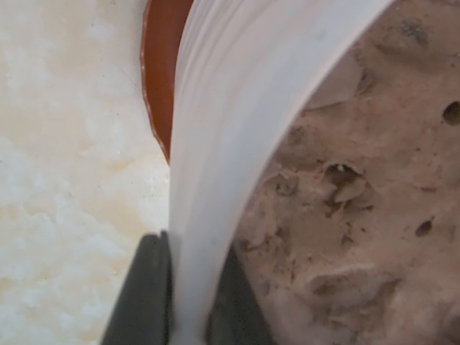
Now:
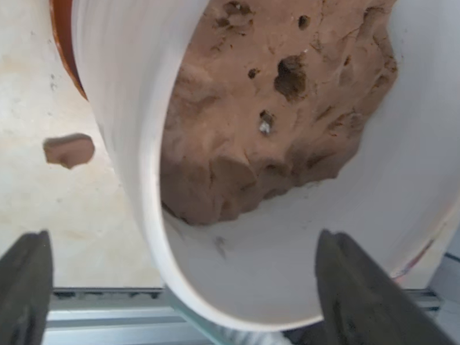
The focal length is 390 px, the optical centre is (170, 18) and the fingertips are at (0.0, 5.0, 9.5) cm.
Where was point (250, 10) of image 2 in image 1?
[357, 172]
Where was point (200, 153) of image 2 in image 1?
[424, 338]
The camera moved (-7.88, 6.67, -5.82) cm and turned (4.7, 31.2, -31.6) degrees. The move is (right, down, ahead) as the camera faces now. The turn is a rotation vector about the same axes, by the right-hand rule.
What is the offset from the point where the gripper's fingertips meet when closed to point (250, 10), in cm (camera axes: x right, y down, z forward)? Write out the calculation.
Same point in image 1: (357, 172)
Lens distortion: small
Corrected for the turn = (357, 172) rotated by (-4.7, -31.2, 31.6) degrees = (30, 220)
Disparity in x = 30 − 250 = -220 px
Pixels from centre = 30 − 170 = -140 px
Depth = (focal length × move right − pixels from centre × move ahead) ÷ disparity = (390 × (-7.88) − (-140) × (-5.82)) ÷ (-220) = (-3073.2 − 814.8) ÷ (-220) = -3888 ÷ (-220) = 17.7 cm
Right of the camera = (x − centre x) × depth ÷ focal length = (250 − 170) × 17.7 ÷ 390 = 3.6 cm
Down from the camera = (y − centre y) × depth ÷ focal length = (10 − 18) × 17.7 ÷ 390 = -0.4 cm
From the fingertips = (right, down, depth) − fingertips = (3.6, -0.4, 17.7) − (0.0, 5.0, 9.5) = (3.6, -5.4, 8.2) cm
Between the fingers? no
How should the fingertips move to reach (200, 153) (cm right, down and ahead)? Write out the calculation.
Same point in image 1: (424, 338)
Lens distortion: small
Corrected for the turn = (424, 338) rotated by (-4.7, -31.2, 31.6) degrees = (-4, 402)
Disparity in y = 402 − 153 = 249 px
Pixels from centre = 402 − 18 = 384 px
Depth = (focal length × move down − pixels from centre × move ahead) ÷ disparity = (390 × 6.67 − 384 × (-5.82)) ÷ 249 = (2601.3 − (-2234.88)) ÷ 249 = 4836.18 ÷ 249 = 19.4 cm
Right of the camera ≈ 1.5 cm
Down from the camera ≈ 6.3 cm
From the fingertips = (right, down, depth) − fingertips = (1.5, 6.3, 19.4) − (0.0, 5.0, 9.5) = (1.5, 1.3, 9.9) cm
Between the fingers? no
